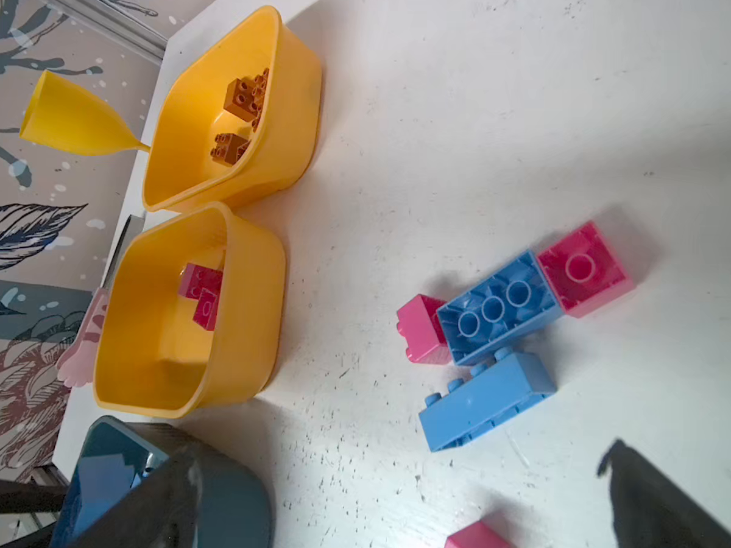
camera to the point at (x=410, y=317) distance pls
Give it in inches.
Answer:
9.5 inches.
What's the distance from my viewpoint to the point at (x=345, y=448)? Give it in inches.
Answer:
11.7 inches.
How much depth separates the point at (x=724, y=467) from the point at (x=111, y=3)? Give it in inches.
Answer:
23.1 inches.
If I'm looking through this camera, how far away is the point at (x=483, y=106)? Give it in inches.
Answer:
10.5 inches.
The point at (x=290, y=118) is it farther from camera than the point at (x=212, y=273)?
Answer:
No.
